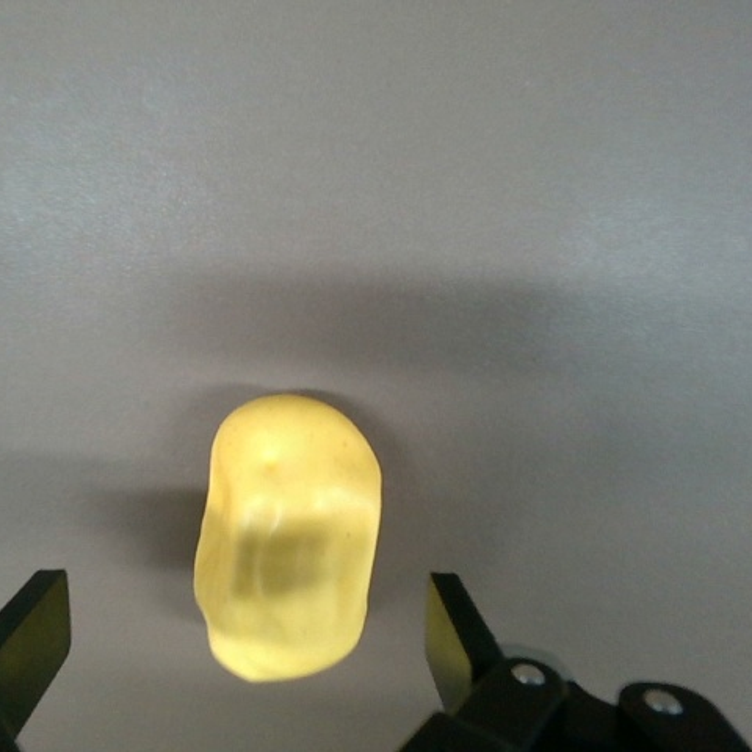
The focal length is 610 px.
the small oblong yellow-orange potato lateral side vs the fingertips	right
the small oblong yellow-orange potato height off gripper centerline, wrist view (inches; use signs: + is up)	0.9
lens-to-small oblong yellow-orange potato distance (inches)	6.5
